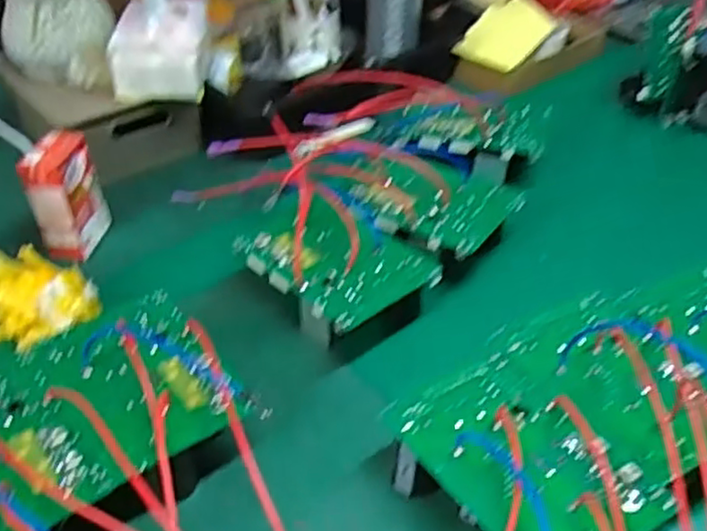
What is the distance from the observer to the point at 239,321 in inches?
23.03

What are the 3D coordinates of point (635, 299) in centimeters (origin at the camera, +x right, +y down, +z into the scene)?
(22.5, 2.8, 55.5)

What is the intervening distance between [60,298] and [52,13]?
0.390m

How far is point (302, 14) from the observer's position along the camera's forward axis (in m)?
0.957

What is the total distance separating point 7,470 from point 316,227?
1.074ft

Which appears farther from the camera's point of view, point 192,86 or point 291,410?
point 192,86

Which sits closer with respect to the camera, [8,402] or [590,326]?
[8,402]

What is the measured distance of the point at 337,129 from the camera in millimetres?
702

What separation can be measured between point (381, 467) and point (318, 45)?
2.179 ft

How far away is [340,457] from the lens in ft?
1.607

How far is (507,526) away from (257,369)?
0.245 meters

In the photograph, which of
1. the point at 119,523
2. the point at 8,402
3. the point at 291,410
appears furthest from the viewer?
the point at 291,410

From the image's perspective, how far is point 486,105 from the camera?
2.608 feet

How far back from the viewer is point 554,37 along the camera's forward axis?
38.42 inches

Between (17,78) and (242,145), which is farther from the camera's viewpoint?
(17,78)

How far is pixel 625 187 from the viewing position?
0.769 m

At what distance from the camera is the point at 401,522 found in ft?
1.471

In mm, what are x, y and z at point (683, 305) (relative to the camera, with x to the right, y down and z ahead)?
(258, 32, 545)

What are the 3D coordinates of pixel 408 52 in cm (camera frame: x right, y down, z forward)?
(7.3, -28.6, 93.9)

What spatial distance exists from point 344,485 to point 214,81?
0.557 m

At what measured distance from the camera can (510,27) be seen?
96.4cm

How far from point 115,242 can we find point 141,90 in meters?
0.177

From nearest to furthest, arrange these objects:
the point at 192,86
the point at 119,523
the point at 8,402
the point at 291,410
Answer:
the point at 119,523 → the point at 8,402 → the point at 291,410 → the point at 192,86
